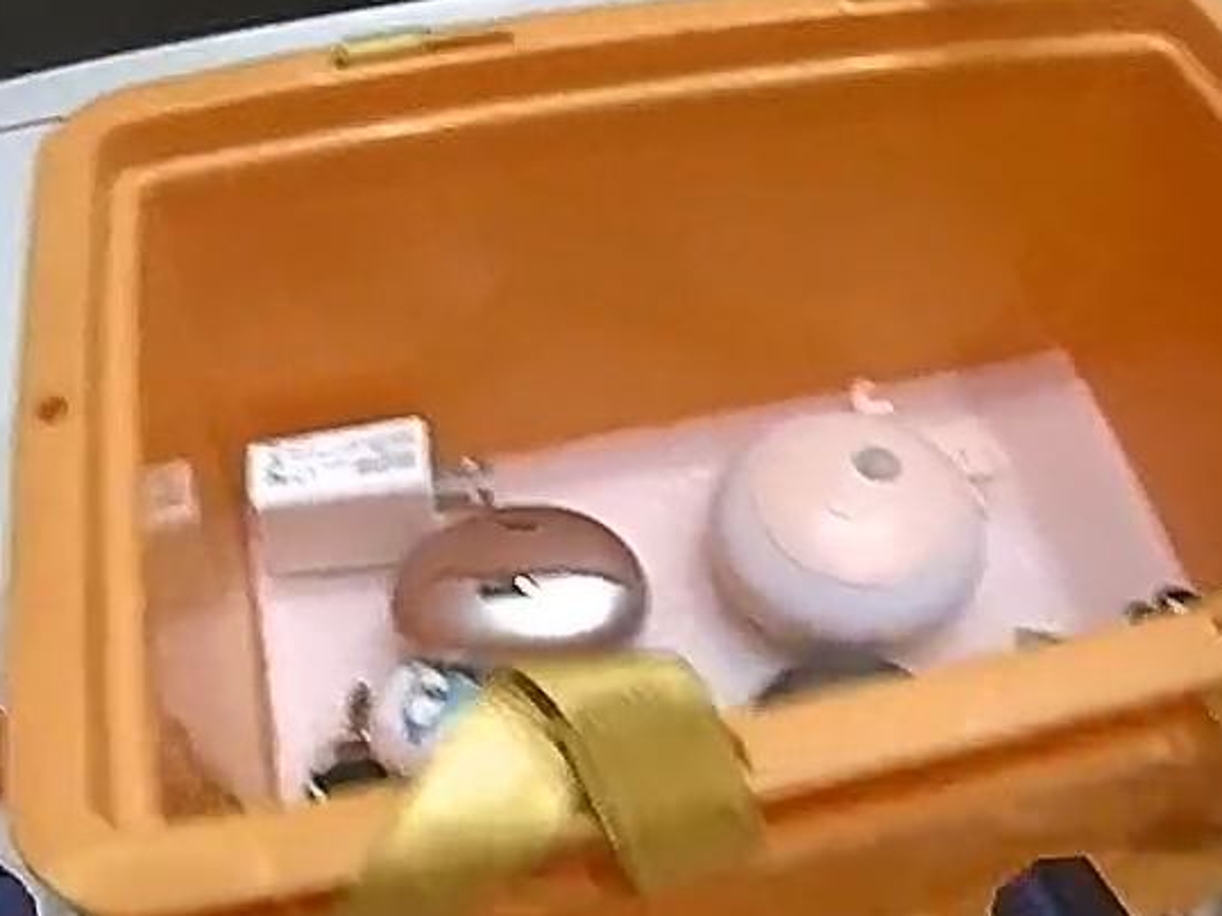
Which word should not go in the gap of 'in real life, the small white box at 334,493 is ___ than the orange crate at 561,227', bigger or smaller?
bigger
Hooking the small white box at 334,493 and towing it rightward across the picture would take it which way, away from the centre or toward the centre?
toward the centre
If a label said the small white box at 334,493 is shorter than the orange crate at 561,227, would the label be inaccurate?
no
